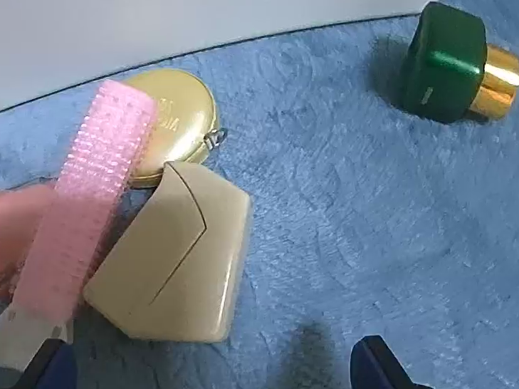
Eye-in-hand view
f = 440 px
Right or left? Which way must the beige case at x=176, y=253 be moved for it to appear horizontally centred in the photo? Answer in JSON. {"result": "right"}
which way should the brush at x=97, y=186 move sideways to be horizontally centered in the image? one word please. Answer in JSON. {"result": "right"}
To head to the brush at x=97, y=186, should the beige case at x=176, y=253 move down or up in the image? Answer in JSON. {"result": "up"}
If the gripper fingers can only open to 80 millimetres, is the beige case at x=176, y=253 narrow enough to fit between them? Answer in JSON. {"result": true}
